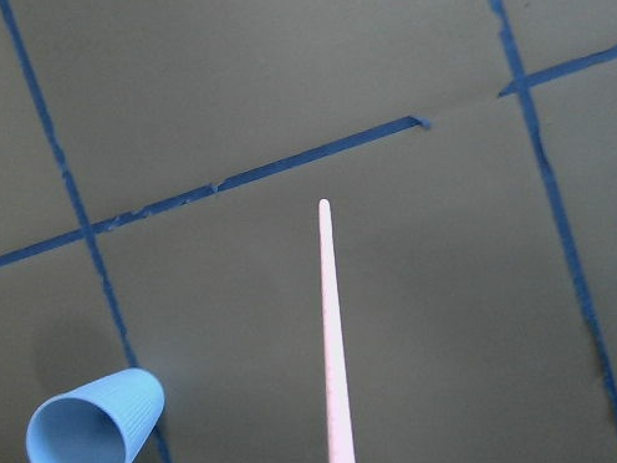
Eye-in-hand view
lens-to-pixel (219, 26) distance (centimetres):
49.4
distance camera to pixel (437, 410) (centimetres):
49.6
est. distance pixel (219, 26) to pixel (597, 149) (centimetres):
32.5
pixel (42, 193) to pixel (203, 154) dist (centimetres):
15.6
